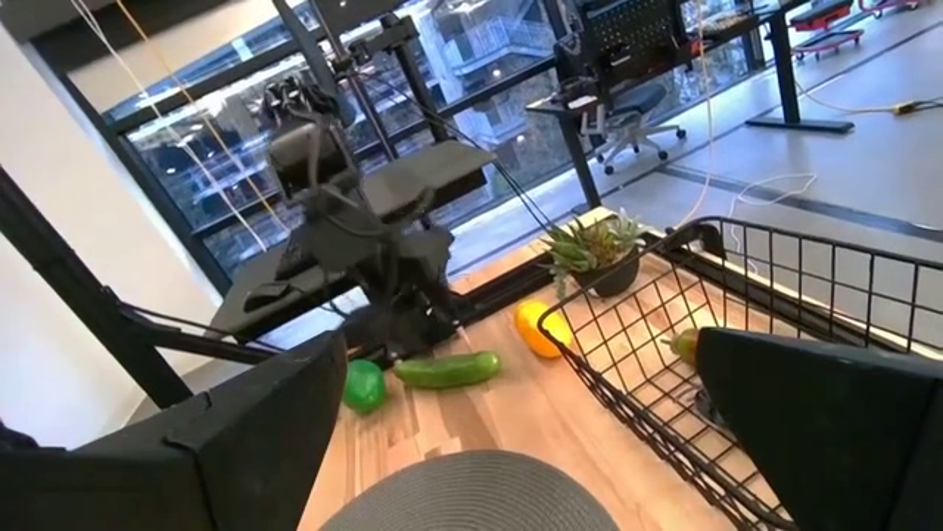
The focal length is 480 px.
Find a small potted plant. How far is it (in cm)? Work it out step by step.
Location: (594, 251)
Edges: (593, 225), (605, 297)
Apparent span = √((605 - 593)² + (297 - 225)²) = 73 px
Physical span ≈ 10.1 cm
Distance from the camera = focal length · physical span / apparent span = 480 · 10.1 / 73 = 66.4 cm
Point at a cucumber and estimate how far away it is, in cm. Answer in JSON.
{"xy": [453, 370], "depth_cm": 62.2}
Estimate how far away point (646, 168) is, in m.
3.452
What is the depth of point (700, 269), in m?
0.612
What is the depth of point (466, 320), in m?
0.756
